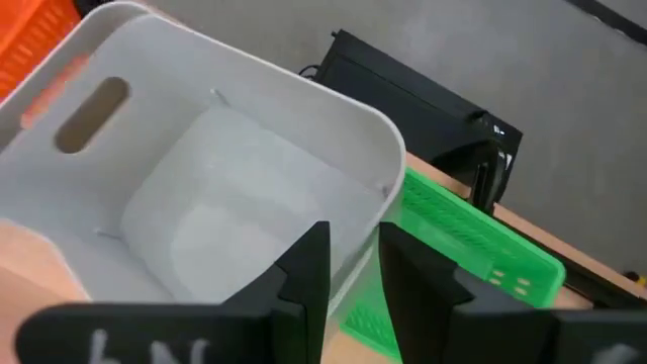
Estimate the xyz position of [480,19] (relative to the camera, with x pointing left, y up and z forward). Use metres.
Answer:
(-0.600, 0.611, 1.219)

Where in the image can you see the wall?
(373, 235)

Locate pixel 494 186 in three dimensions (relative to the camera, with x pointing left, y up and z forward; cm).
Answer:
(-13.6, -0.4, 25.5)

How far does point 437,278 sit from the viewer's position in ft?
0.22

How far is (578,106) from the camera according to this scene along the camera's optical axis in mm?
1233

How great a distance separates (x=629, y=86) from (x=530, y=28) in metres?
0.46

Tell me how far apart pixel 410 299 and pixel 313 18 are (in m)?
1.19

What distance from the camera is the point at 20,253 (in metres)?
0.25

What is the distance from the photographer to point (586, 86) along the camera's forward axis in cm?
124.6

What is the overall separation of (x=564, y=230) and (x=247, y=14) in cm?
134.9

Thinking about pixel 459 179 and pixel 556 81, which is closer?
pixel 459 179

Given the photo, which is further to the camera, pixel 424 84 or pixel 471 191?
pixel 424 84

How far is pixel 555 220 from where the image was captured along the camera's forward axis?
1.18 meters

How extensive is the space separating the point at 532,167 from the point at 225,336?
4.574ft

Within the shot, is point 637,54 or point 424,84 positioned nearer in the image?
point 424,84

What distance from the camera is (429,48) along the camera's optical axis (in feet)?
3.86

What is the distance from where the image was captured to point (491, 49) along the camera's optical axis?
1.21 meters

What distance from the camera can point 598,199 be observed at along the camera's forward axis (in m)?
1.21
